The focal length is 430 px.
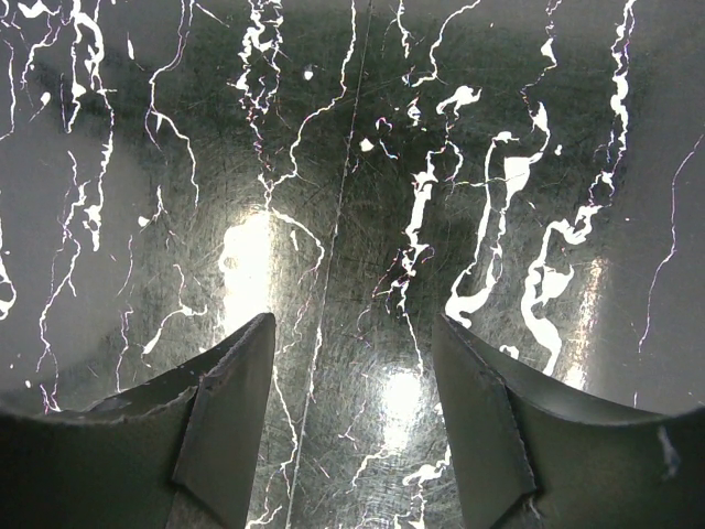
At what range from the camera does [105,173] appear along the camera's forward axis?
0.816ft

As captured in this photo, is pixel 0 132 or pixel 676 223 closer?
pixel 676 223

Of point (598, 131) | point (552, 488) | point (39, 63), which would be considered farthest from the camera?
point (39, 63)

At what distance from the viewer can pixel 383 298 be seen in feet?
0.787

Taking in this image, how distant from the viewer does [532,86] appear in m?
0.218

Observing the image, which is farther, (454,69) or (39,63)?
(39,63)

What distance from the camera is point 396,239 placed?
23.5 cm

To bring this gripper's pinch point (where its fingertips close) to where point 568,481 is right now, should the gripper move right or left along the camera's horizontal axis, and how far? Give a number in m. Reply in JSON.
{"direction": "right", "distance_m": 0.030}

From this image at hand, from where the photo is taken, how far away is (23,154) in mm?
253

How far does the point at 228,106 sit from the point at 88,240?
0.117 metres

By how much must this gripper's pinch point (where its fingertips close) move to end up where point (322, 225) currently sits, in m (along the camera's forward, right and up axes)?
(0.089, -0.017, 0.044)

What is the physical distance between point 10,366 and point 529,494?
0.321 m

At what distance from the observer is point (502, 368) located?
9.5 cm

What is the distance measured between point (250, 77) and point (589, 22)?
17.6cm

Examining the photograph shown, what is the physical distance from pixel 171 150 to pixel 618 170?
0.790 feet

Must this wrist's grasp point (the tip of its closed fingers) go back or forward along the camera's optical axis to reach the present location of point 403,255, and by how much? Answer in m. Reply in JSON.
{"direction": "forward", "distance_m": 0.087}

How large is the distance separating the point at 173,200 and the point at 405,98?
0.141 meters

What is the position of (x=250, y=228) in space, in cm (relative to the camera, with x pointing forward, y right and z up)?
(24.3, -6.0, 2.3)

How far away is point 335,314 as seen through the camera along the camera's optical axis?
0.244 metres

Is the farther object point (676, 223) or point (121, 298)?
point (121, 298)

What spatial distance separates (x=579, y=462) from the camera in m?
0.053

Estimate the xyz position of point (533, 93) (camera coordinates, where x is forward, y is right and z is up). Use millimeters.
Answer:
(219, 90, 90)

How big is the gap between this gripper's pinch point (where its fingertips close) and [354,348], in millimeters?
99

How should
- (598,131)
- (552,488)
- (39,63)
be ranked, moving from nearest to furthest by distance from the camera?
(552,488), (598,131), (39,63)

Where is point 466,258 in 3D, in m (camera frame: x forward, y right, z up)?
(0.232, 0.059, 0.006)

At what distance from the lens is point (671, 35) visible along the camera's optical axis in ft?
0.685

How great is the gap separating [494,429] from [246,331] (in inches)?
2.89
